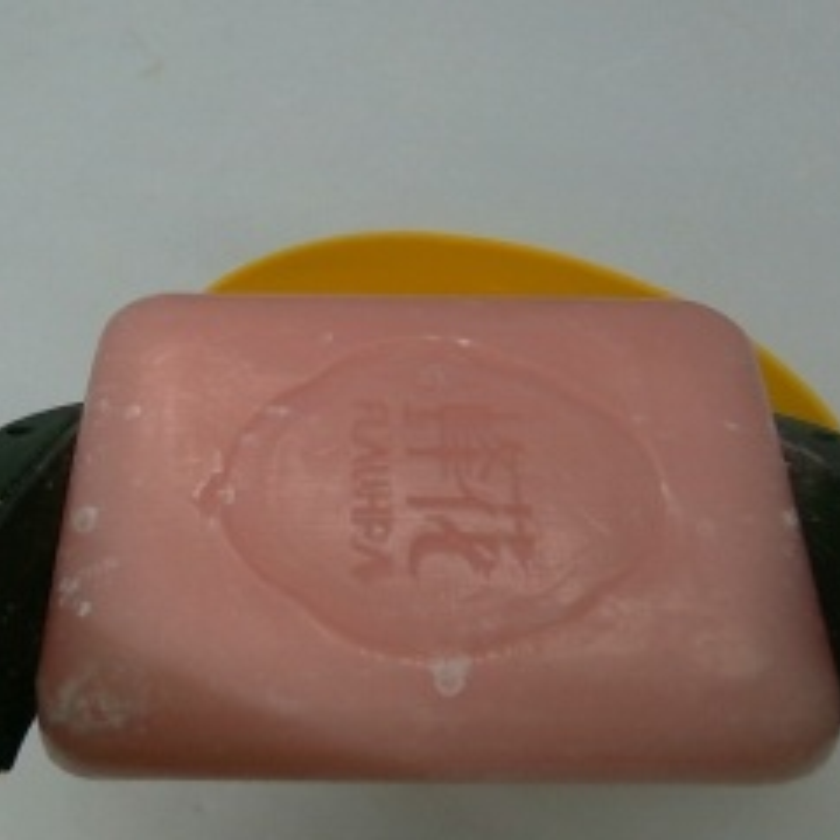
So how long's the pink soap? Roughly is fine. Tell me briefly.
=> 3 in end to end.
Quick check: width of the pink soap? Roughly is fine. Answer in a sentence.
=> It's about 2 in across.
